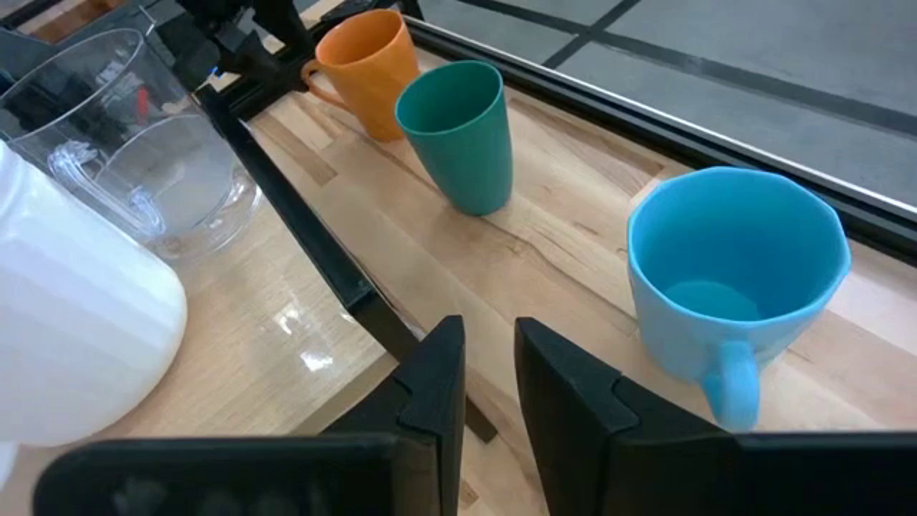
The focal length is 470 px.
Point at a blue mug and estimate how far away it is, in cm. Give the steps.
Pixel: (737, 242)
Endpoints: (663, 367), (780, 176)
Size in the image = sqrt((780 - 663)**2 + (367 - 176)**2) = 224 px
Actual size ~ 11.6 cm
Distance = focal length * actual size / size in the image = 470 * 11.6 / 224 = 24.3 cm
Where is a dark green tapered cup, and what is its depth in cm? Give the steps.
Pixel: (450, 108)
Endpoints: (445, 66), (463, 211)
Size in the image = sqrt((463 - 445)**2 + (211 - 66)**2) = 146 px
Actual size ~ 11.0 cm
Distance = focal length * actual size / size in the image = 470 * 11.0 / 146 = 35.4 cm
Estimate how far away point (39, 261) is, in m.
0.138
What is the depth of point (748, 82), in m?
1.510
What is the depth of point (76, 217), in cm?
15.1
